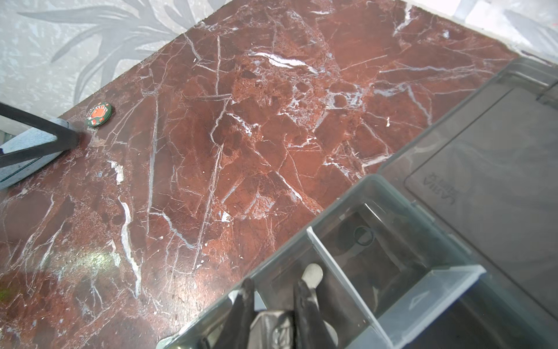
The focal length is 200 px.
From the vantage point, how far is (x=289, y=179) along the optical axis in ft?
0.707

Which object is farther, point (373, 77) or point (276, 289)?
point (373, 77)

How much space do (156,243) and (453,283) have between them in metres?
0.260

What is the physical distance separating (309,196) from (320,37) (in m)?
0.235

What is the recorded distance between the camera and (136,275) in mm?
214

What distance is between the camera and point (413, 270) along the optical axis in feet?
0.516

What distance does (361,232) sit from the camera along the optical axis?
176 millimetres

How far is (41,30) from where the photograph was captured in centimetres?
35.5

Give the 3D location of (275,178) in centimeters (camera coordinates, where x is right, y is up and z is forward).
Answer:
(0.4, -0.3, 22.0)

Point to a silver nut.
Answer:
(272, 331)

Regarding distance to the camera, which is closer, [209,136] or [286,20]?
[209,136]

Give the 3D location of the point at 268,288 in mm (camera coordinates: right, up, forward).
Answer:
(-4, -94, 175)

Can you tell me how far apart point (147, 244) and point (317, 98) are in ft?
0.858

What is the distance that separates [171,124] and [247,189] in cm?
16.6

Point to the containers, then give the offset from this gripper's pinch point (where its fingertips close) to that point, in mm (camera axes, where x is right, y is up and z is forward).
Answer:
(377, 256), offset (90, -14, 72)

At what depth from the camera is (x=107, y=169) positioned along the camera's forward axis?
0.290m

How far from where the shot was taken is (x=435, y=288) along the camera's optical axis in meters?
0.122

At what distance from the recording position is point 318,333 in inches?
2.40
